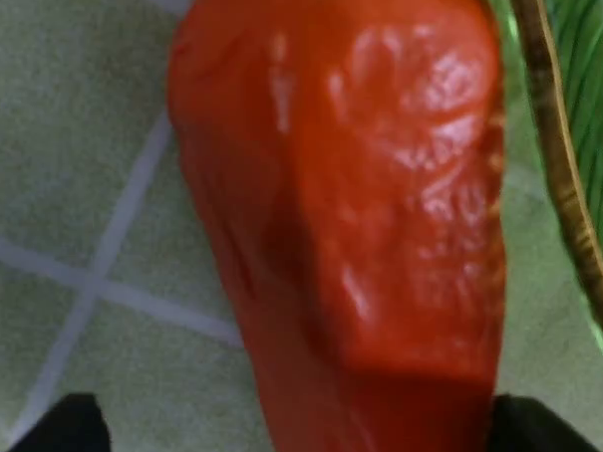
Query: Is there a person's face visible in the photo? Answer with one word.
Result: No
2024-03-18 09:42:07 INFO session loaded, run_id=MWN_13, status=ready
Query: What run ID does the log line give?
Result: The run ID is MWN_13.
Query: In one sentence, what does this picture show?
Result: A close-up shows a shiny red, tapered object over a grey-green surface with pale crossing lines, with part of a green, ridged item with a brown and gold edge at the right.
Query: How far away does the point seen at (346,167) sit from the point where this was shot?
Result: 0.093 metres.
